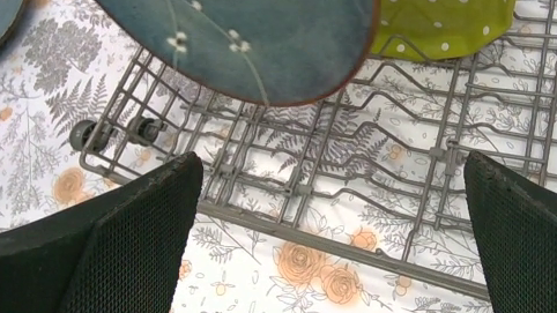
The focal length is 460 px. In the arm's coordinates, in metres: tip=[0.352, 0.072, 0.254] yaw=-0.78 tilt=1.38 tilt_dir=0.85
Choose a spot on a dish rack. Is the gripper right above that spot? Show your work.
Dish rack: pixel (383, 147)
Going straight down, the gripper lands at: (418, 268)
Error right in the image ≈ -0.025 m
Error up in the image ≈ 0.106 m
Image right, in the arm's axes = (cos(yaw), sin(yaw)) = (cos(-0.78), sin(-0.78)) = (0.711, -0.703)
Image up, in the arm's axes = (-sin(yaw), cos(yaw)) = (0.703, 0.711)
Move = error right × image right + error up × image up = -0.025 × (0.711, -0.703) + 0.106 × (0.703, 0.711) = (0.057, 0.093) m
New position = tip + move = (0.352, 0.072) + (0.057, 0.093) = (0.409, 0.165) m
Distance to move = √(0.057² + 0.093²) = 0.109 m
Lined up (within 0.02 m)? 0.109 ≥ 0.02, so no
